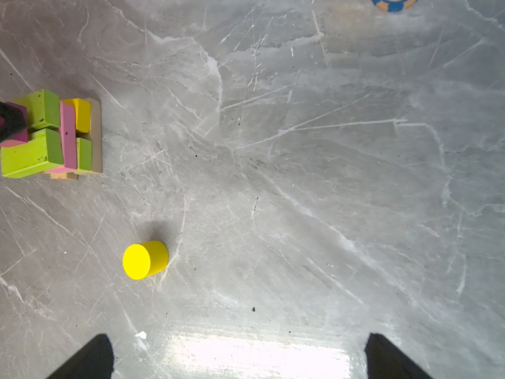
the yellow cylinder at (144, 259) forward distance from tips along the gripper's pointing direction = 12.2cm
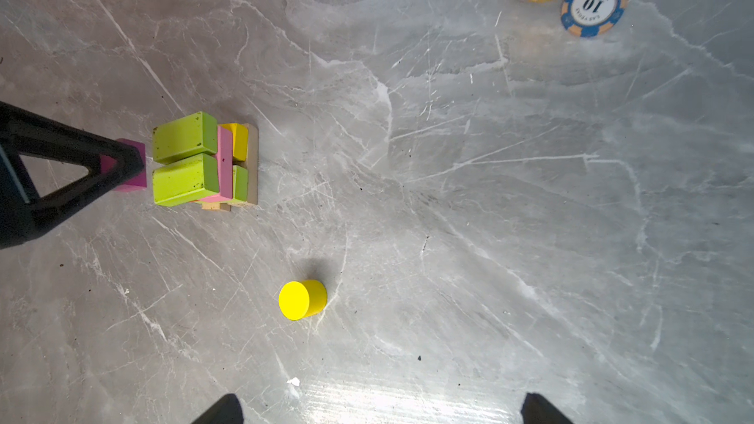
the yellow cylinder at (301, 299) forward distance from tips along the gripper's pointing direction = 13.0cm
